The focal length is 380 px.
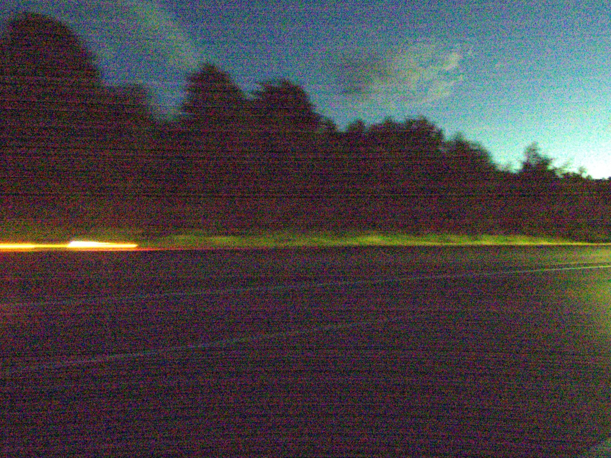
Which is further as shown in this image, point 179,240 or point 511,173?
point 511,173

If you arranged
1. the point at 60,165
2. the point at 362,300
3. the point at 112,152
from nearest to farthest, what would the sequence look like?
the point at 362,300 → the point at 60,165 → the point at 112,152

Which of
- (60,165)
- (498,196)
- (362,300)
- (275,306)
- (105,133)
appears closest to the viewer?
(275,306)

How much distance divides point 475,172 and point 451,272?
35580 millimetres

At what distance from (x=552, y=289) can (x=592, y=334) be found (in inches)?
183

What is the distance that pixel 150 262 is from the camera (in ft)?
29.9

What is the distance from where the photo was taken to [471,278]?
11.7 meters

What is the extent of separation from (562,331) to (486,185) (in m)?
43.9

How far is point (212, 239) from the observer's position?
31188 mm

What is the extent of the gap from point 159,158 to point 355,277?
86.9 feet

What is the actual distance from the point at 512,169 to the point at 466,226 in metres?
18.3

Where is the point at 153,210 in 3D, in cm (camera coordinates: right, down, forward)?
(-1185, -135, 3003)

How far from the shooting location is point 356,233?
38.7 m

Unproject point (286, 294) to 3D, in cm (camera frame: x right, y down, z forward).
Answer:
(-42, 139, 828)

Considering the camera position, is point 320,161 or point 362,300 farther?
point 320,161

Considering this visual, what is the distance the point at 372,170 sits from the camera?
3786 centimetres

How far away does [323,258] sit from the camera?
37.1 ft

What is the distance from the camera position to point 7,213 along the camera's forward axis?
2718cm

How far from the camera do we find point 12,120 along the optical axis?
87.5ft

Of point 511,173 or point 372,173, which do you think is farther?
point 511,173

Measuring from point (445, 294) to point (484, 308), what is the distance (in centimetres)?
151

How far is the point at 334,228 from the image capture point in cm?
3807

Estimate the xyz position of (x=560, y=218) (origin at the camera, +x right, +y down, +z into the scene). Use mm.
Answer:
(41816, -1736, 59565)
